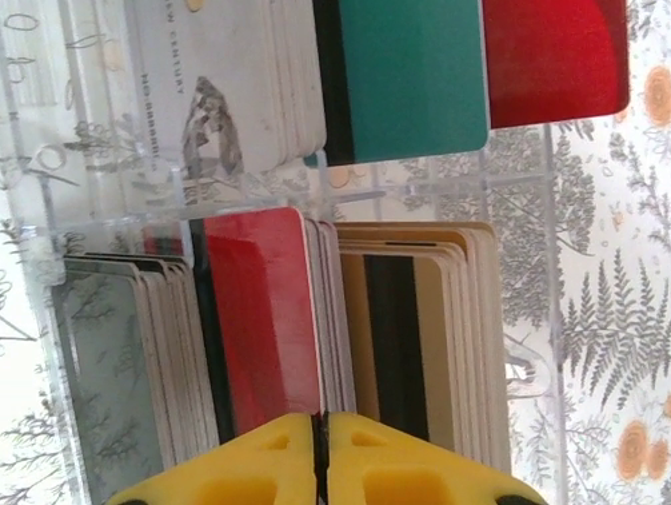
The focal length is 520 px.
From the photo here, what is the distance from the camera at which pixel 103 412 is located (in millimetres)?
133

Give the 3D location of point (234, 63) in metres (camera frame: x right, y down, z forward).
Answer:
(-0.021, -0.040, 0.107)

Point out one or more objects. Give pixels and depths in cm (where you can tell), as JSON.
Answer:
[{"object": "red card", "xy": [263, 321], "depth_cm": 10.6}, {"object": "teal card", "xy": [411, 40], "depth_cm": 10.9}, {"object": "clear slotted rack", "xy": [28, 120]}]

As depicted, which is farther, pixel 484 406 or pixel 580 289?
pixel 580 289

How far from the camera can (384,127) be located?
115 millimetres

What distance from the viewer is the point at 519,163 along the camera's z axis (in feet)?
0.885

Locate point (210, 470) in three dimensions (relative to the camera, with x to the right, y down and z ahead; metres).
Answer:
(-0.017, 0.030, 0.071)

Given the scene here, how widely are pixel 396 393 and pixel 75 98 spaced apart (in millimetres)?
122

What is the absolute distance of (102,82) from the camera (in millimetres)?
152

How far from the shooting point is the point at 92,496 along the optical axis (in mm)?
154

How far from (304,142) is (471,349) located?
0.177ft

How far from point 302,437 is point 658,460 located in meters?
0.406

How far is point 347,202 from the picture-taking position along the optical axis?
20.8 cm

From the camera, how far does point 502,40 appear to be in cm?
10.5

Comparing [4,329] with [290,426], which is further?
[4,329]

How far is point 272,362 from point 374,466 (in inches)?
1.57

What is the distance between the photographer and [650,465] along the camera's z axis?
0.379 m

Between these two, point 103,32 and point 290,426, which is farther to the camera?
point 103,32
